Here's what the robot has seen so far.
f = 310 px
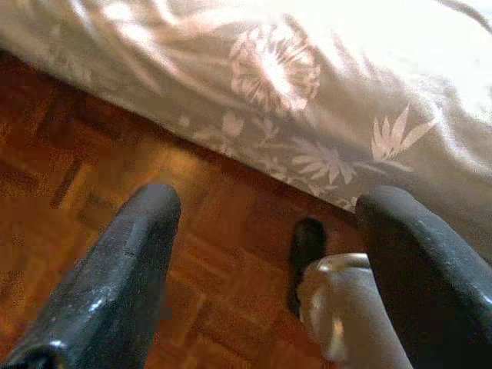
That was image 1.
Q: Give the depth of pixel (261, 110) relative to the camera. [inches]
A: 10.9
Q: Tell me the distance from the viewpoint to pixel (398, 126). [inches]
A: 9.5
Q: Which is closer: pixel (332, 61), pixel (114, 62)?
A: pixel (332, 61)
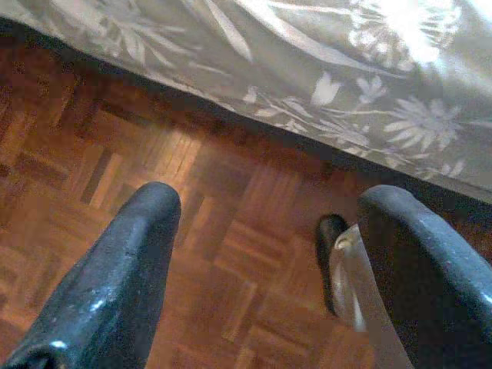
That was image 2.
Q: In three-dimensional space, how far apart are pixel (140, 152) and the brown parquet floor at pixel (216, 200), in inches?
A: 8.3
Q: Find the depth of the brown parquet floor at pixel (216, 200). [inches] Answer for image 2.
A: 27.0
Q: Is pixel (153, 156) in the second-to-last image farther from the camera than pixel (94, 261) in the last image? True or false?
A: true
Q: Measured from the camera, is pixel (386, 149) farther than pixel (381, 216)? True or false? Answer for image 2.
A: true
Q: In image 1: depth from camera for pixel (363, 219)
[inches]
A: 3.9
